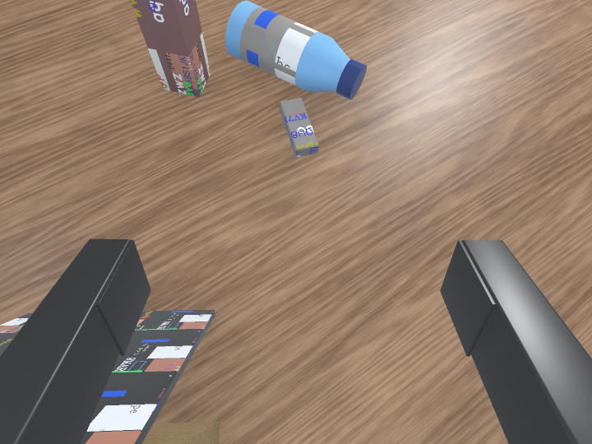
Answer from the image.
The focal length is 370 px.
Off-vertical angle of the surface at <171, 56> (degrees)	0
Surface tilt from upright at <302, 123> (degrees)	90
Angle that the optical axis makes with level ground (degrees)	65
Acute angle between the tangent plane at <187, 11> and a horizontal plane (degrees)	90
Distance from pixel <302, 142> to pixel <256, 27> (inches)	4
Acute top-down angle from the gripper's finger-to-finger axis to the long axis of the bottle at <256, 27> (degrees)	30
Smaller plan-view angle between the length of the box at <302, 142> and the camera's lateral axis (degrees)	74
